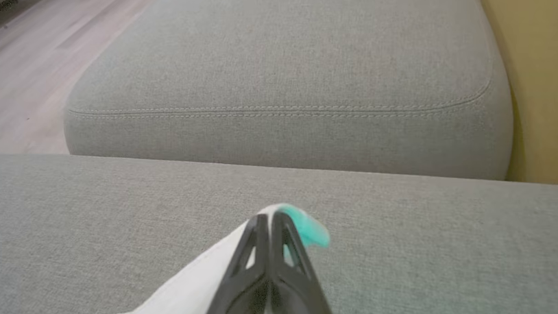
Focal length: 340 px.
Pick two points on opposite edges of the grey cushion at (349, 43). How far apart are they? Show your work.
True size ~ 49.4 cm
Edges: (125, 31), (498, 52)
Size in pixels = sqrt((498 - 125)**2 + (52 - 31)**2) = 374 px
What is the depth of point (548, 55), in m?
0.303
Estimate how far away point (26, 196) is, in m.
0.270
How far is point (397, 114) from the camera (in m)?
0.322
